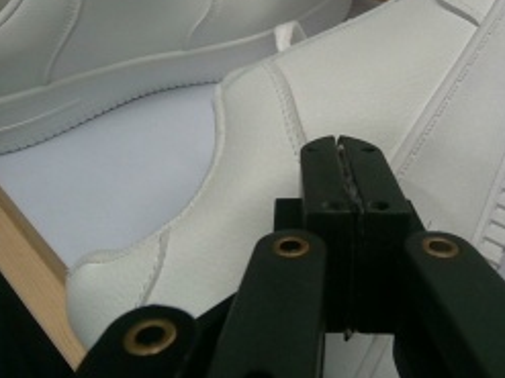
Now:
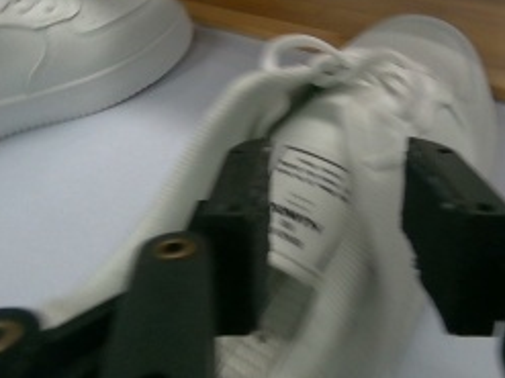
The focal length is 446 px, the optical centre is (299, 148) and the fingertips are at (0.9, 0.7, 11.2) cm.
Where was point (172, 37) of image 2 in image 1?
[334, 3]
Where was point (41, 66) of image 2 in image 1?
[204, 21]
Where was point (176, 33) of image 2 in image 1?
out of view
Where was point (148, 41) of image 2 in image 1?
[311, 5]
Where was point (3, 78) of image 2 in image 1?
[165, 30]
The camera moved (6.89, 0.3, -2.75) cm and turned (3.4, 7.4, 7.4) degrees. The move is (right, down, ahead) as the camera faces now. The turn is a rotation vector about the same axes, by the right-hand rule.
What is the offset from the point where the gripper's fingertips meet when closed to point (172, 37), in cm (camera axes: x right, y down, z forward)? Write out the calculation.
In image 1: (334, 3)
Lens distortion: small
Corrected for the turn = (334, 3) rotated by (-3.4, -7.4, -7.4) degrees = (259, 32)
Disparity in x = 259 - 172 = 87 px
Pixels from centre = 259 - 299 = -40 px
Depth = (focal length * move right - pixels from centre * move ahead) / disparity = (446 * 6.89 - (-40) * (-2.75)) / 87 = (3072.94 - 110) / 87 = 2962.94 / 87 = 34.1 cm
Right of the camera = (x - centre x) * depth / focal length = (172 - 299) * 34.1 / 446 = -9.7 cm
Down from the camera = (y - centre y) * depth / focal length = (37 - 148) * 34.1 / 446 = -8.5 cm
Offset = (right, down, depth) - fingertips = (-9.7, -8.5, 34.1) - (0.9, 0.7, 11.2) = (-10.6, -9.2, 22.9) cm
Between the fingers? no
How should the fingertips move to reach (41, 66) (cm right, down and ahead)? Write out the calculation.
In image 1: (204, 21)
Lens distortion: small
Corrected for the turn = (204, 21) rotated by (-3.4, -7.4, -7.4) degrees = (129, 62)
Disparity in x = 129 - 41 = 88 px
Pixels from centre = 129 - 299 = -170 px
Depth = (focal length * move right - pixels from centre * move ahead) / disparity = (446 * 6.89 - (-170) * (-2.75)) / 88 = (3072.94 - 467.5) / 88 = 2605.44 / 88 = 29.6 cm
Right of the camera ~ -17.3 cm
Down from the camera ~ -5.5 cm
Offset = (right, down, depth) - fingertips = (-17.3, -5.5, 29.6) - (0.9, 0.7, 11.2) = (-18.2, -6.2, 18.4) cm
Between the fingers? no
